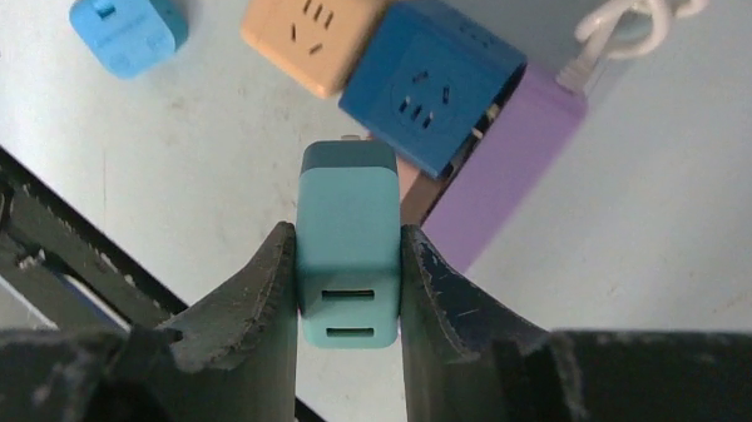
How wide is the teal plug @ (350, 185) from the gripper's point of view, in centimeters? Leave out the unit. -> 2.4
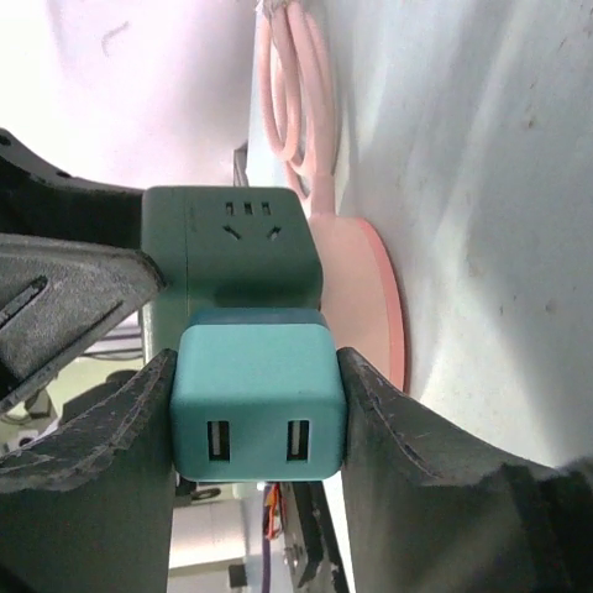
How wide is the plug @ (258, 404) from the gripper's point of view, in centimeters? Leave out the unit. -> 3.7
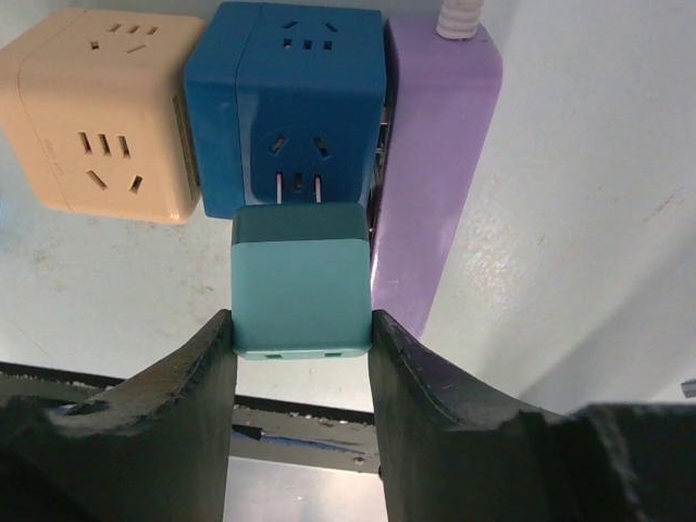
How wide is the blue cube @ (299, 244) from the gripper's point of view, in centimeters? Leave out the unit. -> 3.9
